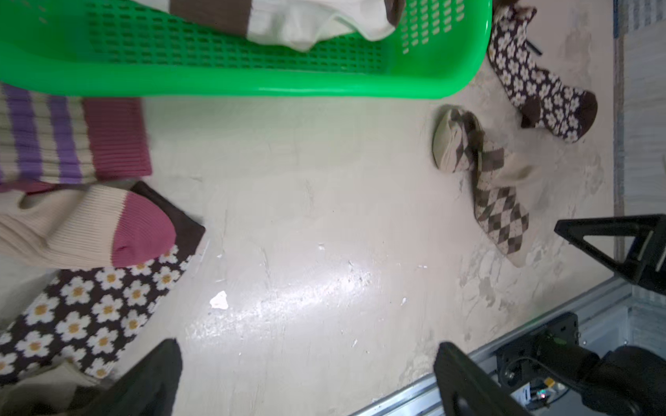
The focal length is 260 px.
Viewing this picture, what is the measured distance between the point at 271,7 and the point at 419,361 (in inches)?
16.18

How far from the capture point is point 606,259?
0.30 meters

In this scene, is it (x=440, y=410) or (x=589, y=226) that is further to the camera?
(x=440, y=410)

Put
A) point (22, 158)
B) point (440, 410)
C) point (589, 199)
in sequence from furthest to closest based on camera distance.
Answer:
point (589, 199) → point (440, 410) → point (22, 158)

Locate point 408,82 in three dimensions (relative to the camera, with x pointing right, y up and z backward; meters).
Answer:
(0.055, 0.088, -0.201)

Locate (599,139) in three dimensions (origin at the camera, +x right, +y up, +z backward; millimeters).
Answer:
(465, 114, -494)

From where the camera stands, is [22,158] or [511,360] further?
[511,360]

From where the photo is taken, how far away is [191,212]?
0.756 ft

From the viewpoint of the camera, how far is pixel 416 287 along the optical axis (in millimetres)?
344

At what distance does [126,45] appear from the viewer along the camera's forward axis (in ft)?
0.66

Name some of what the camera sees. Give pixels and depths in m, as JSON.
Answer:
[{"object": "purple-striped sock", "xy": [24, 136], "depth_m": 0.171}, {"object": "green basket", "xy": [277, 87], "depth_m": 0.161}, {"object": "maroon-toed sock", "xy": [73, 225], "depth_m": 0.177}, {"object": "cream-and-brown socks", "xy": [277, 13], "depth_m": 0.228}]

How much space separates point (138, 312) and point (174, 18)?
23.2 centimetres

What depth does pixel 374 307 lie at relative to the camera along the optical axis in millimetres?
320

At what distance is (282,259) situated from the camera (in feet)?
0.88

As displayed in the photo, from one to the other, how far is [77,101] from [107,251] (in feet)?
0.35

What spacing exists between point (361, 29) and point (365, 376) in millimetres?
362

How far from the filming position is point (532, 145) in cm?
42.1

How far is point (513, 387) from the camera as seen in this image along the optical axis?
1.401 feet
